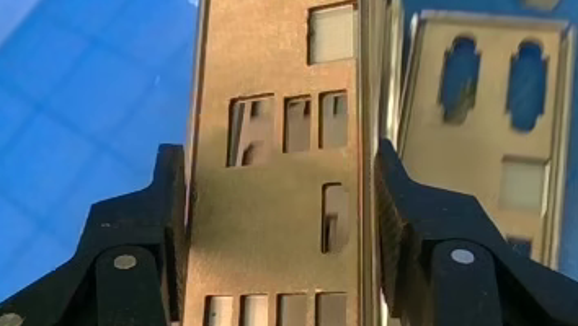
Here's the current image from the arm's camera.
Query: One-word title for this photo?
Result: Gripping
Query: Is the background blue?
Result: Yes, the surface behind is bright blue.
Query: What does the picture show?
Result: A black two-fingered gripper is around a copper-coloured metal plate with rectangular cutouts, with another metal plate to the right and a blue surface behind.
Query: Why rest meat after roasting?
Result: Resting lets the juices settle back into the meat, so less is lost when it is carved.
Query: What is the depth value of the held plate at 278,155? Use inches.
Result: Around 6.4 inches.
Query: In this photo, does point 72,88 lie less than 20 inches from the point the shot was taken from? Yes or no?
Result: yes
